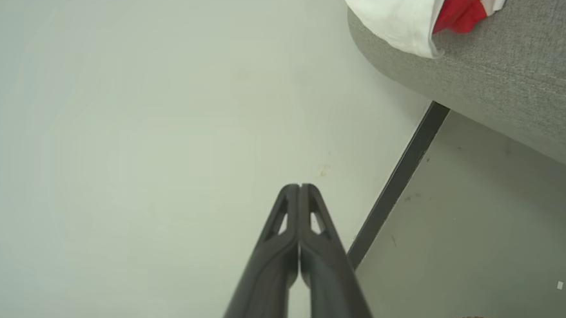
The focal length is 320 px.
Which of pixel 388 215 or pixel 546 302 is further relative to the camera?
pixel 388 215

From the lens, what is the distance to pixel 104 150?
22.64 inches

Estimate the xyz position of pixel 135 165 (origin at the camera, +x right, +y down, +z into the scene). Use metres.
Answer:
(-0.264, 0.012, 0.596)

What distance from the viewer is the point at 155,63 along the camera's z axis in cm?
52.3

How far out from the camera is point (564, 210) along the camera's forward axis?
39.1 cm

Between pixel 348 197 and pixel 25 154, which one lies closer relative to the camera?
pixel 25 154

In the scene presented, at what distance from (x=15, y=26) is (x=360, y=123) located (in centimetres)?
55.5

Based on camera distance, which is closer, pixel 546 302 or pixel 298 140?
pixel 546 302

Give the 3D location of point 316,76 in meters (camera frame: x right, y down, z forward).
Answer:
(0.061, -0.144, 0.564)

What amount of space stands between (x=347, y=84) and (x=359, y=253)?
43.8 centimetres

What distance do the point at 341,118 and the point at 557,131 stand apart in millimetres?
441

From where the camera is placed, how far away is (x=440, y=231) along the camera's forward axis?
0.59 m

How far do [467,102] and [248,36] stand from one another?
1.199 feet

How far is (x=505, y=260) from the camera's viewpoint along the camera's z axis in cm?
45.3

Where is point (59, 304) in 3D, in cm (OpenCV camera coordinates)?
(-50.3, 32.9, 72.1)

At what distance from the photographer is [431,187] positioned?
63.6 cm

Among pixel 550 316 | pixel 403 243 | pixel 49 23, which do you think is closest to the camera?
pixel 550 316

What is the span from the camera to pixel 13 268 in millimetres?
656

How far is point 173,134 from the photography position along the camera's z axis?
580mm

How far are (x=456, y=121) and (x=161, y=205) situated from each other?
0.61 m

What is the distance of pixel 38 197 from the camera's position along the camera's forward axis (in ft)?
1.96

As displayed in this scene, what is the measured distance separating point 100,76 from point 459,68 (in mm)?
507

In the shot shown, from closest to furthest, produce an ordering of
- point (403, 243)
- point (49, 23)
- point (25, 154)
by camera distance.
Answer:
1. point (49, 23)
2. point (25, 154)
3. point (403, 243)
